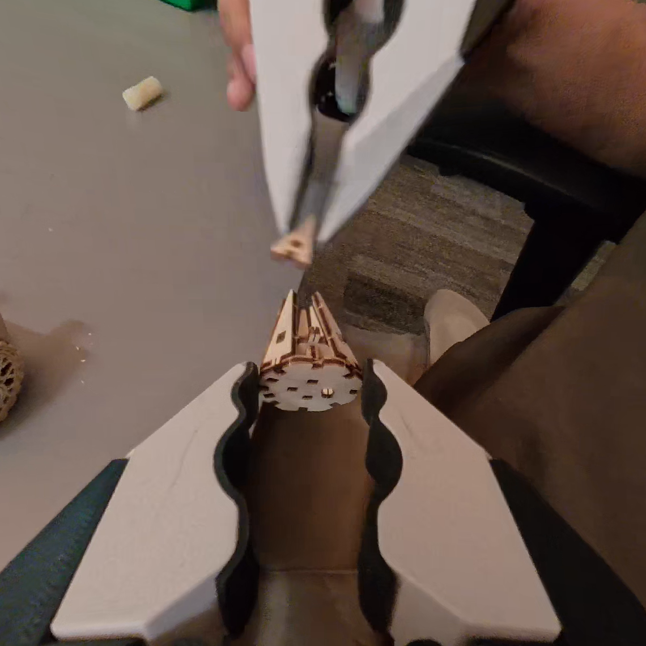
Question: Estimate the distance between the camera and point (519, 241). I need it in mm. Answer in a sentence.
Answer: In this image, the depth of point (519, 241) is roughly 1804 mm.

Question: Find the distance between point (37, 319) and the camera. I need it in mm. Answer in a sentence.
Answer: The estimated depth of point (37, 319) from the camera is 177 mm.

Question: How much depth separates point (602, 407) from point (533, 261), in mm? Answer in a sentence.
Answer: With point (602, 407) set to zero depth, point (533, 261) sits at 221 mm.

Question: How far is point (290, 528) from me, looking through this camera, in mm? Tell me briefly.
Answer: The scene depth at point (290, 528) is 152 mm.

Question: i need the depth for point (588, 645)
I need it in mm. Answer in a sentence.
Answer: In this image, the depth of point (588, 645) is roughly 55 mm.

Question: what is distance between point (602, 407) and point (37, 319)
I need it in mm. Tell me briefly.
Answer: From point (602, 407) to point (37, 319) it is 221 mm.

